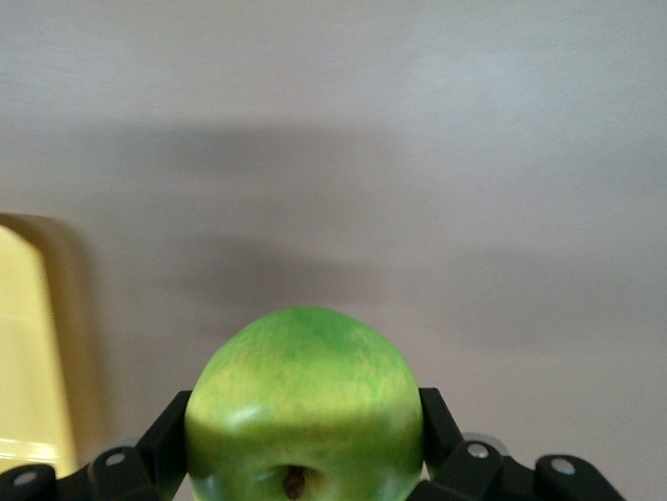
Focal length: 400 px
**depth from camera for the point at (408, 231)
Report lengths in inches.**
It's 11.1 in away.

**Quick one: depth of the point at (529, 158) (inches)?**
The camera is 10.2 in from the point at (529, 158).

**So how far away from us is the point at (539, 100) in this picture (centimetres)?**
Maybe 24.9 cm.

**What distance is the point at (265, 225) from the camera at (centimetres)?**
Somewhere near 28.6 cm.

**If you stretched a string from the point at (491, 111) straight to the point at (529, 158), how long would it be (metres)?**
Roughly 0.040 m.

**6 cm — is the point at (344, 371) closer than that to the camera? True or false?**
false

